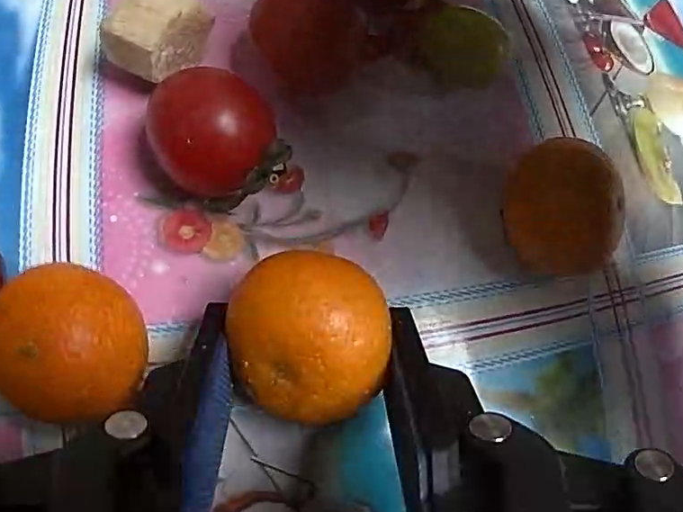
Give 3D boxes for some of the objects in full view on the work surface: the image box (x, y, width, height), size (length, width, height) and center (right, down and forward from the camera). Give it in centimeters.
red tomato: [145, 67, 131, 132], [2.8, 2.3, 2.6], [-3.1, -2.5, 12.3] cm

